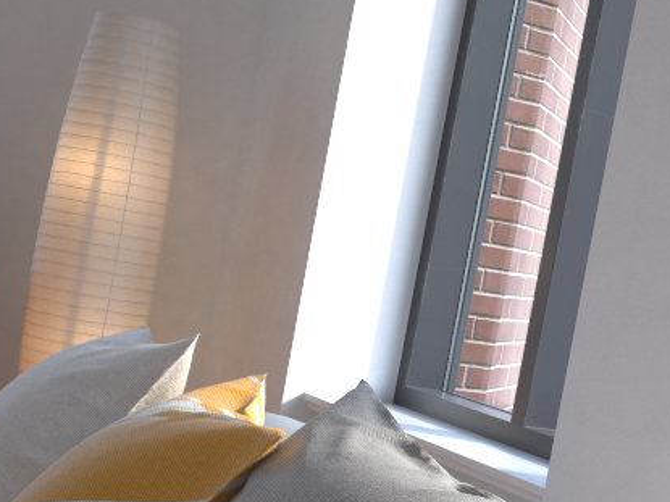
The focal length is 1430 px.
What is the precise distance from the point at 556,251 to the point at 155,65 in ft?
4.43

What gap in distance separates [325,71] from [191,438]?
268cm

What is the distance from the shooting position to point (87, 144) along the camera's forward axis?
4129mm

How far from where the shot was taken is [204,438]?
146 centimetres

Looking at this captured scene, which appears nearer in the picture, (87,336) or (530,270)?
(530,270)

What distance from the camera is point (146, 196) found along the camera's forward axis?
13.6ft

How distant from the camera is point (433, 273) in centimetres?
406

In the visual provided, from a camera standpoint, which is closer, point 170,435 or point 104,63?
point 170,435

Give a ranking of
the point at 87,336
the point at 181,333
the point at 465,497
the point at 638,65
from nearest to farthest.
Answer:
the point at 465,497
the point at 638,65
the point at 87,336
the point at 181,333

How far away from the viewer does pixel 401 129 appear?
4043 millimetres

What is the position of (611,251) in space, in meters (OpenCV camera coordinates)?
(0.53, 0.00, 2.72)

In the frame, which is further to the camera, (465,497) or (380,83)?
(380,83)

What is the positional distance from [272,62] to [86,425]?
2.69m

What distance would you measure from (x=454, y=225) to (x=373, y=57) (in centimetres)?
52

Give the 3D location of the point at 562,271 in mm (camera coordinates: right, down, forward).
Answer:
(561, 51, 3498)

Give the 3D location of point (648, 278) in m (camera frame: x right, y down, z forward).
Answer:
(0.58, 0.05, 2.60)

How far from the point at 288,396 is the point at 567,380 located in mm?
1331

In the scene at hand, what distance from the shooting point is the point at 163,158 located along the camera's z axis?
4202 millimetres

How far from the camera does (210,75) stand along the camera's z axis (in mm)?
4593

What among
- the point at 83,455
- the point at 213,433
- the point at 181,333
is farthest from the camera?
the point at 181,333

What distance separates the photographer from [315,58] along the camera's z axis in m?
4.13

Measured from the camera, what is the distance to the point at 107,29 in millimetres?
4169

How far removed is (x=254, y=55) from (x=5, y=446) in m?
2.81
